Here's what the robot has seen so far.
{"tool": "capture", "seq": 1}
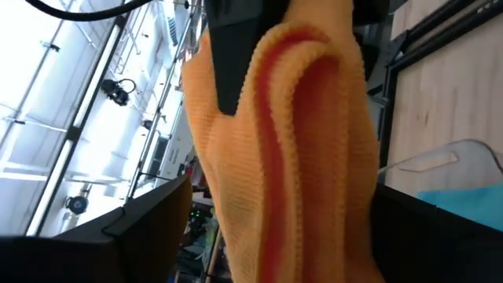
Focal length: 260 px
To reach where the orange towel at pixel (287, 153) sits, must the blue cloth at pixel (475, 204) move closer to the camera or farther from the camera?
Closer
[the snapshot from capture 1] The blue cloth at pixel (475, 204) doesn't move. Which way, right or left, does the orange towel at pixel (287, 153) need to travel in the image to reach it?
Right
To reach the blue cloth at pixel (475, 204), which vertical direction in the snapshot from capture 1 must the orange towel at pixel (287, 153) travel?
Down
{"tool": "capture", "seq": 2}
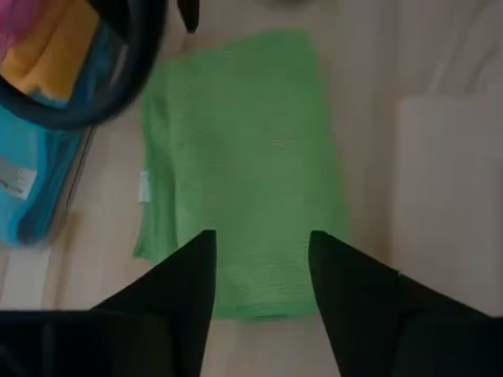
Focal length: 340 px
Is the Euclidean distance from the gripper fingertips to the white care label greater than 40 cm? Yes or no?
No
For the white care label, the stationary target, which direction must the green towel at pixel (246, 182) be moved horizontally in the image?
Left
